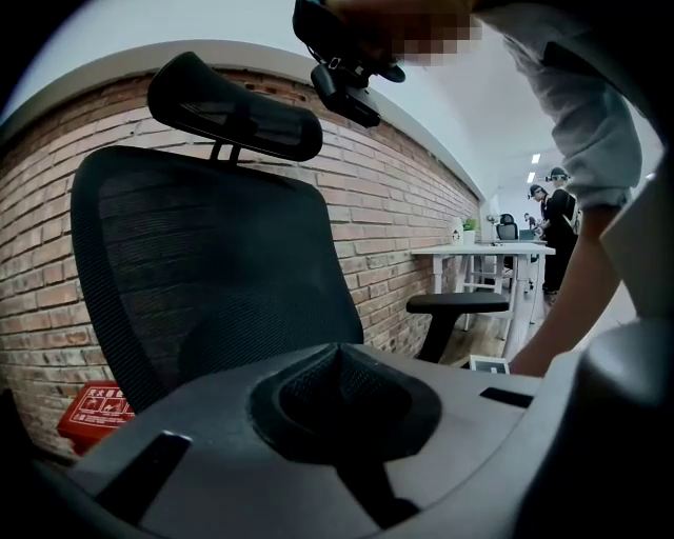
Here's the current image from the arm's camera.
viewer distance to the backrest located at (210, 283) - 21.6cm
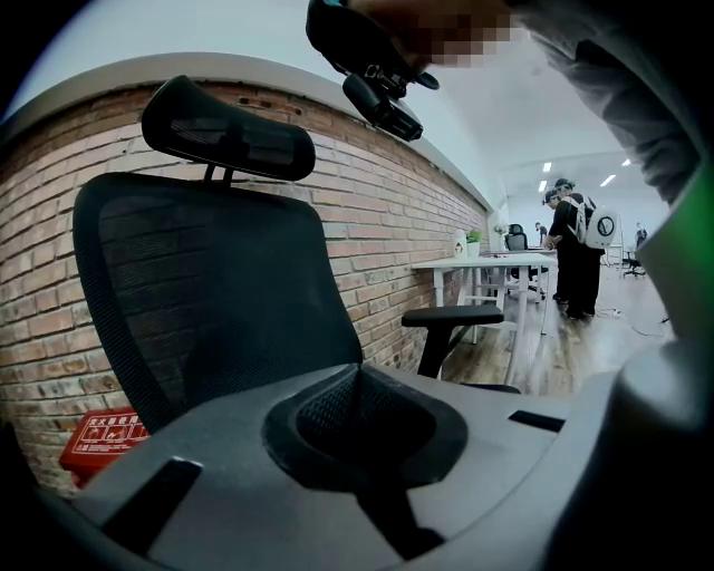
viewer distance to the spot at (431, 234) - 102.0cm
